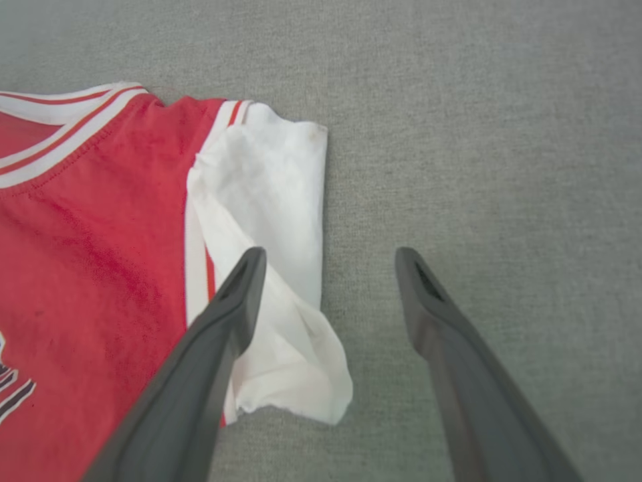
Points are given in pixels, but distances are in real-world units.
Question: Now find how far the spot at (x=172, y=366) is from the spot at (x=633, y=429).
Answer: 0.169 m

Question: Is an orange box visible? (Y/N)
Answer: N

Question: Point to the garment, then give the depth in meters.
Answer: (x=66, y=221), 0.164 m

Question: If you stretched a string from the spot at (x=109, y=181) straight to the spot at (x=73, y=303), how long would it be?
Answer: 0.062 m

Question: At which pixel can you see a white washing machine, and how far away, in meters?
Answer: The camera can't see the white washing machine from here.

